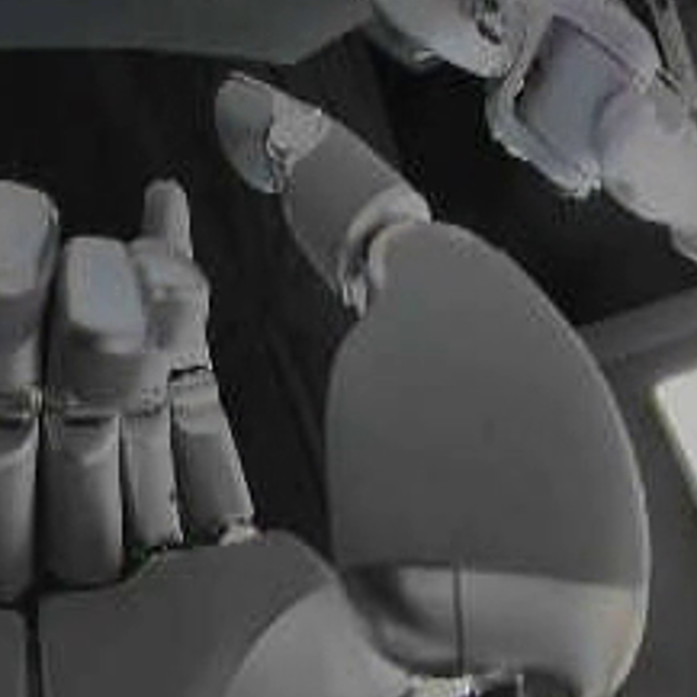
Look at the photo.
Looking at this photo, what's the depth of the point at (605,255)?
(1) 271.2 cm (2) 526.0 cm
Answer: 1
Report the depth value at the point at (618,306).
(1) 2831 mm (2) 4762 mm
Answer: 1
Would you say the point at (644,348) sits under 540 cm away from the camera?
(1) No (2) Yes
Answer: 2
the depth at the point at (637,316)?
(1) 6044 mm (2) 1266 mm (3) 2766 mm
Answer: 3
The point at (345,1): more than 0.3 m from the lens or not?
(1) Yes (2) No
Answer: 1
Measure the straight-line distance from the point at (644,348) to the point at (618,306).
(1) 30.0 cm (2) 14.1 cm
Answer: 1
